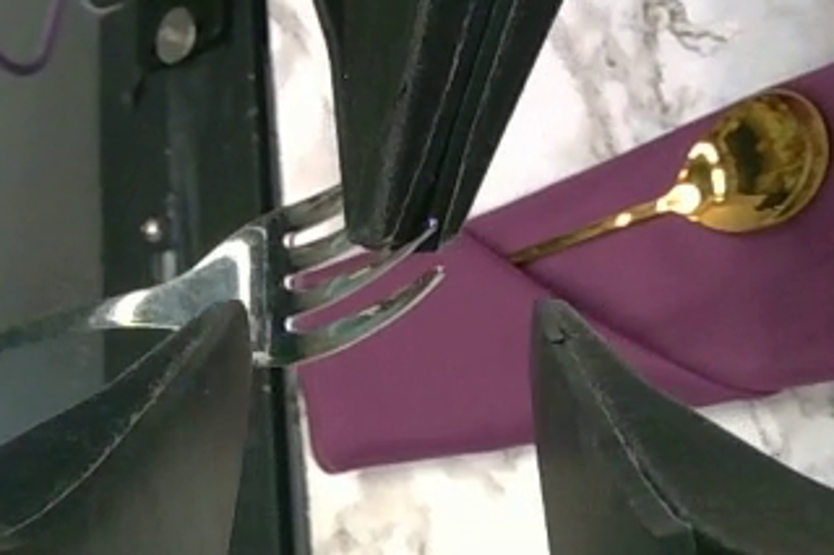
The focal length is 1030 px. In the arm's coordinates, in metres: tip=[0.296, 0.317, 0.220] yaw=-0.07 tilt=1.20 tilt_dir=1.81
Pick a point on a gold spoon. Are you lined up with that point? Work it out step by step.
Gold spoon: at (754, 170)
Where the gripper would land, going straight down: (809, 364)
Error right in the image ≈ -0.007 m
Error up in the image ≈ 0.056 m
Image right, in the arm's axes = (cos(yaw), sin(yaw)) = (cos(-0.07), sin(-0.07)) = (0.998, -0.070)
Image up, in the arm's axes = (-sin(yaw), cos(yaw)) = (0.070, 0.998)
Move = error right · image right + error up · image up = -0.007 · (0.998, -0.070) + 0.056 · (0.070, 0.998) = (-0.003, 0.056) m
Goal = tip + move = (0.296, 0.317) + (-0.003, 0.056) = (0.293, 0.373) m
Distance to move = √((-0.003)² + 0.056²) = 0.056 m
Lined up (within 0.02 m)? 0.056 ≥ 0.02, so no
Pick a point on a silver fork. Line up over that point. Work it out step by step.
Silver fork: at (256, 269)
Where the gripper would land, going straight down: (809, 364)
Error right in the image ≈ -0.025 m
Error up in the image ≈ 0.010 m
Image right, in the arm's axes = (cos(yaw), sin(yaw)) = (cos(-0.07), sin(-0.07)) = (0.998, -0.070)
Image up, in the arm's axes = (-sin(yaw), cos(yaw)) = (0.070, 0.998)
Move = error right · image right + error up · image up = -0.025 · (0.998, -0.070) + 0.010 · (0.070, 0.998) = (-0.024, 0.012) m
Goal = tip + move = (0.296, 0.317) + (-0.024, 0.012) = (0.272, 0.329) m
Distance to move = √((-0.024)² + 0.012²) = 0.027 m
Lined up before moving (within 0.02 m)? 0.027 ≥ 0.02, so no
